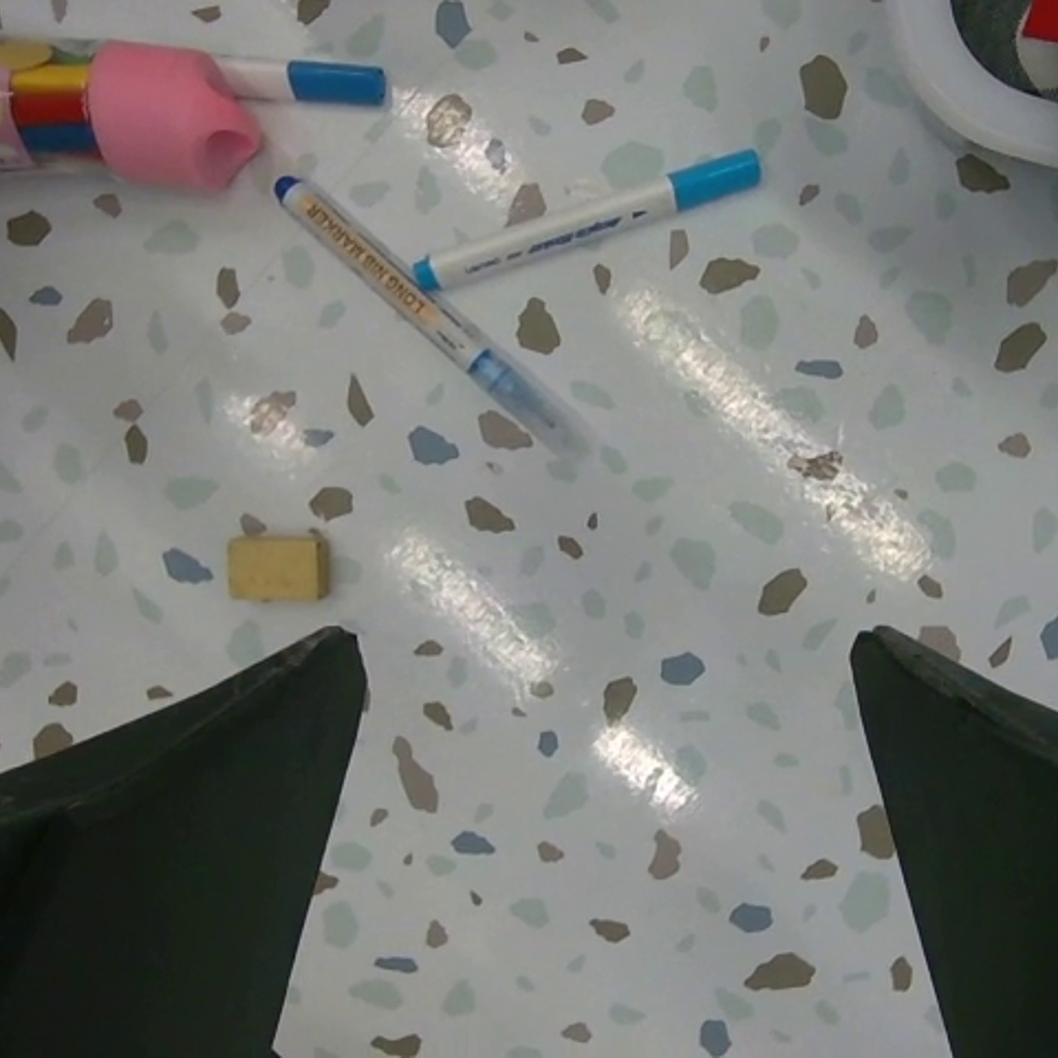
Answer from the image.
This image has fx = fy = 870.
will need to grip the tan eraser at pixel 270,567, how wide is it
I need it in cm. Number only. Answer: 2.3
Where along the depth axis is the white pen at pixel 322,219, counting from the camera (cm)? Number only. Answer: 29.4
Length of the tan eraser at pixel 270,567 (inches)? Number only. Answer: 1.4
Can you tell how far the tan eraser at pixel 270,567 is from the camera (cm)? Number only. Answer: 30.7
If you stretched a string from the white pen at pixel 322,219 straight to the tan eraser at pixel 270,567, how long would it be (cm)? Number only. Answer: 12.2
